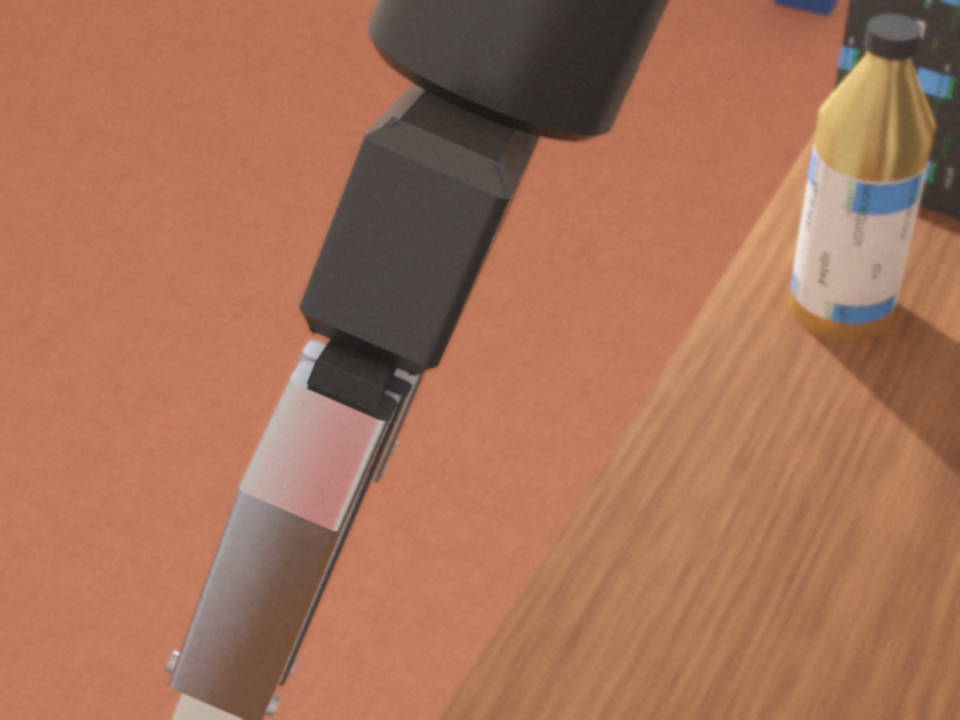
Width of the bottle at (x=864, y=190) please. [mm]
That'd be about 66 mm.
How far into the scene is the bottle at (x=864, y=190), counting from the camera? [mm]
913 mm.
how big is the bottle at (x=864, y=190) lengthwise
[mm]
Roughly 212 mm.
